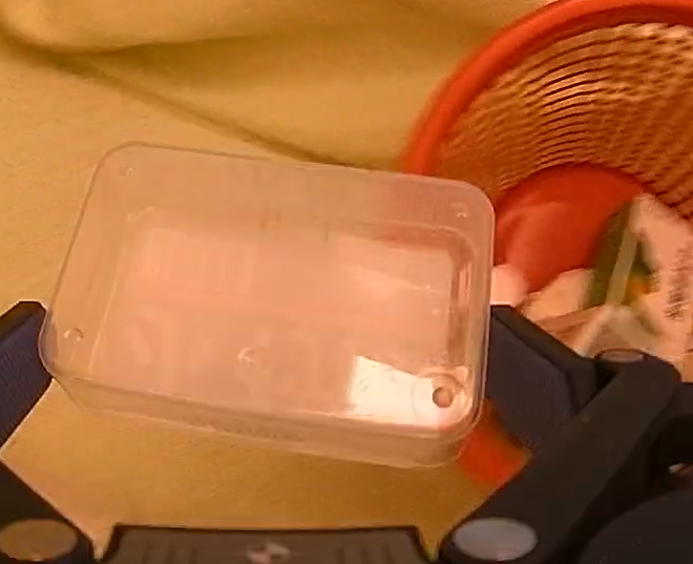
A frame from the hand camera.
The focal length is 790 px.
Prompt: What's the distance from my viewpoint to the point at (564, 259)?
Response: 438 millimeters

Prompt: How far into the scene is the point at (544, 243), counting from the camera?
Response: 439 millimeters

Prompt: What's the depth to the point at (455, 54)?
Response: 481 millimeters

Prompt: Tell me if the point at (56, 205) is farther away than the point at (109, 91). (yes/no)
Response: no

